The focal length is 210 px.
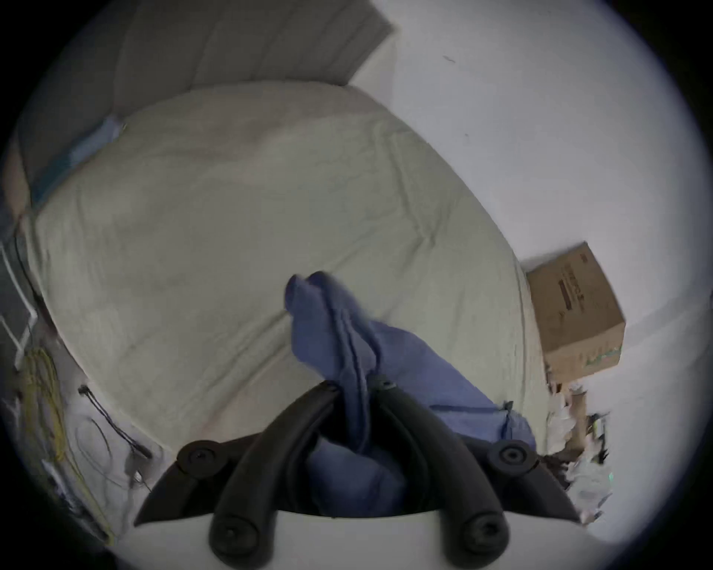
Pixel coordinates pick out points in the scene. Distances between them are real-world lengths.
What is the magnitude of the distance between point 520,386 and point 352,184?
0.645m

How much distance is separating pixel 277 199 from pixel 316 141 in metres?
0.187

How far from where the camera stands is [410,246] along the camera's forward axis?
13.54 inches

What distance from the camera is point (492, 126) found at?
64.2 centimetres

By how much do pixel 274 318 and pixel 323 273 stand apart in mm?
65

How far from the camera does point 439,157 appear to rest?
0.867 meters

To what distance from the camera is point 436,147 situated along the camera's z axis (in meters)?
0.829

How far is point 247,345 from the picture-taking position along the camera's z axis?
15.4 cm

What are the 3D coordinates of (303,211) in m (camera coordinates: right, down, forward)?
(-0.065, -0.091, 0.243)

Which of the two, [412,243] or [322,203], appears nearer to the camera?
[322,203]

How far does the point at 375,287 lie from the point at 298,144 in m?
0.266

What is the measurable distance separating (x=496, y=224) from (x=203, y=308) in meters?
1.304

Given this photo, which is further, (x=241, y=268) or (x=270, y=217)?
(x=270, y=217)

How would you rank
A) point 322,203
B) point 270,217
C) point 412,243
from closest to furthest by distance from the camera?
point 270,217
point 322,203
point 412,243

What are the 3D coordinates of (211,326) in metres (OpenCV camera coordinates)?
(-0.117, 0.033, 0.142)

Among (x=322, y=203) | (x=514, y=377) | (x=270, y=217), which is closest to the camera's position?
(x=270, y=217)

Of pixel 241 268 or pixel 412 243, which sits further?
pixel 412 243

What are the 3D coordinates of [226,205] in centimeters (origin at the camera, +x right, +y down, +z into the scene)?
(-13.9, -8.6, 18.7)

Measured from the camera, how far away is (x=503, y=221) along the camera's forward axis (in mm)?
958

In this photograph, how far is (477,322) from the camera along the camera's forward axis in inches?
15.12

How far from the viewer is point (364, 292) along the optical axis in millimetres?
246

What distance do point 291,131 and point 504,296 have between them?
0.711 meters

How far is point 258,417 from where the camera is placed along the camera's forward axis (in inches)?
5.29
